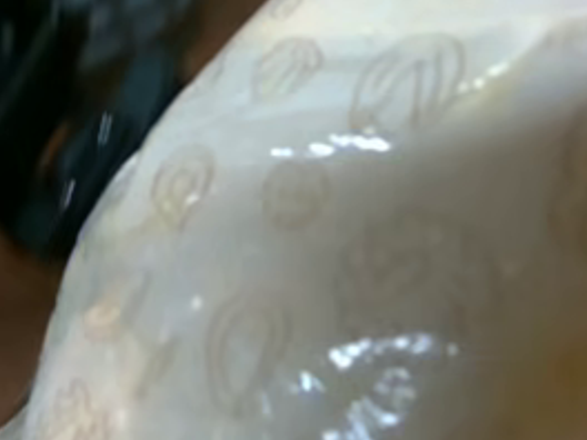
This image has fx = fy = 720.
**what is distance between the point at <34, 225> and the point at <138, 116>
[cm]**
4.4

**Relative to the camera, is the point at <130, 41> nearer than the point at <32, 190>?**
no

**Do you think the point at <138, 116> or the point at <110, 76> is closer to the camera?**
point at <138, 116>

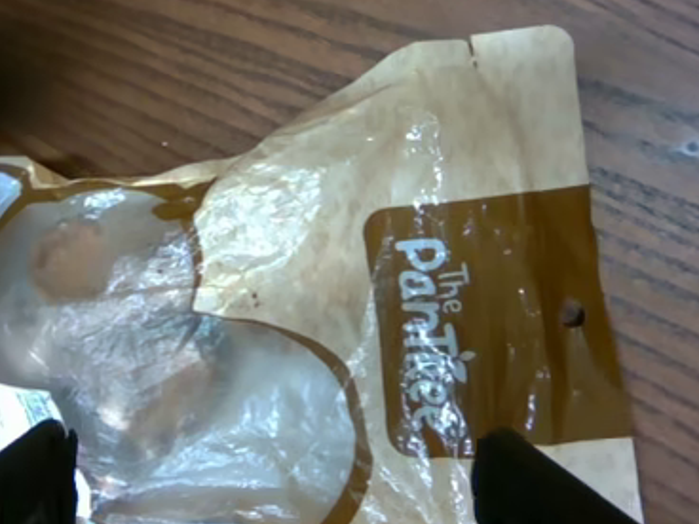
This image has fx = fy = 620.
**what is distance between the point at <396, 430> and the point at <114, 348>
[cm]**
8.9

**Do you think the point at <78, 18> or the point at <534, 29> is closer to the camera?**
point at <534, 29>

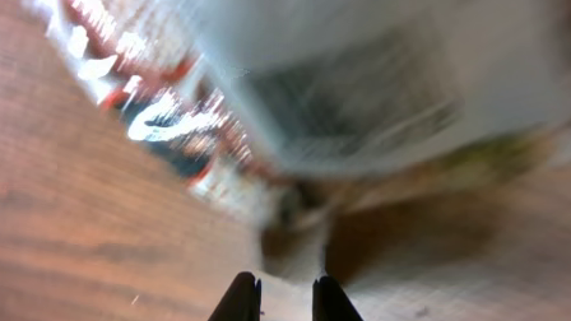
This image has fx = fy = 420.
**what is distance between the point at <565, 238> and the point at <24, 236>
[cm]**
15.1

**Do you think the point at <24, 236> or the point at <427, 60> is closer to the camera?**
point at <427, 60>

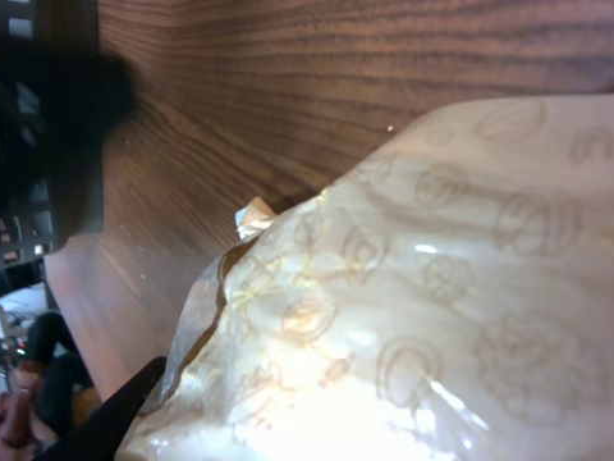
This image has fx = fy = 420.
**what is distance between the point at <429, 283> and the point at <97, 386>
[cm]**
57.6

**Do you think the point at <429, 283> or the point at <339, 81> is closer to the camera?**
point at <429, 283>

